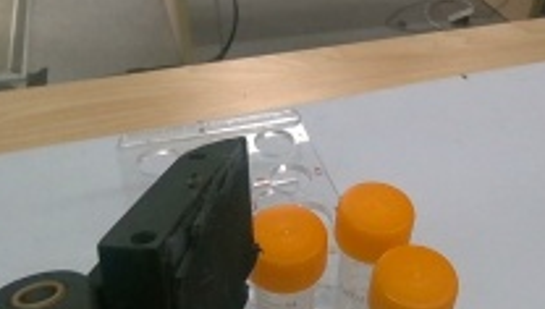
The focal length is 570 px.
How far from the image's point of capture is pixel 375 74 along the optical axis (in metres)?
0.462

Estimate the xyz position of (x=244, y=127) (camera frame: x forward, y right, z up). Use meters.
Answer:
(0.260, -0.011, 0.012)

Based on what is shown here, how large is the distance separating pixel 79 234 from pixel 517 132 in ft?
0.900

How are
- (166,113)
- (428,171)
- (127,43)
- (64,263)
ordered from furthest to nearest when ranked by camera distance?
(127,43), (166,113), (428,171), (64,263)

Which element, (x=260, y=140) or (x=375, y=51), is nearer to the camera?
(x=260, y=140)

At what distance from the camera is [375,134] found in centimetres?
36.7

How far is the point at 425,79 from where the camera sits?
18.03 inches

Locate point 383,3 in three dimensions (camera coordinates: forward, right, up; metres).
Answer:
(2.071, 0.413, 0.555)

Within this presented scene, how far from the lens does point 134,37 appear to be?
1883 mm

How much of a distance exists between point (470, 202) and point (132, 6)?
190.6 centimetres

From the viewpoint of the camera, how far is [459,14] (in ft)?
6.600

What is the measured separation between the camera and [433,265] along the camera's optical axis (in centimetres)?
13.2

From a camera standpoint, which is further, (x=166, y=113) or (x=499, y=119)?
(x=166, y=113)

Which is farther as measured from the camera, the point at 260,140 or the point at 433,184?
the point at 433,184

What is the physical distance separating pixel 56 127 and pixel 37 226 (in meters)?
0.114

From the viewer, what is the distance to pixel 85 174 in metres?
0.345

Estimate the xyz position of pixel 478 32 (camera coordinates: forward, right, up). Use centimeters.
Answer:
(51.9, 19.5, 11.6)

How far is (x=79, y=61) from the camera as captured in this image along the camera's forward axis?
1.771 meters

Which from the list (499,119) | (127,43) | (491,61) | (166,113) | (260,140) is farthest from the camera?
(127,43)

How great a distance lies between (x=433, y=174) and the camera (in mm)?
337

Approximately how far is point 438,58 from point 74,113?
0.953ft

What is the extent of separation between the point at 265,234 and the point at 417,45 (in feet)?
1.313
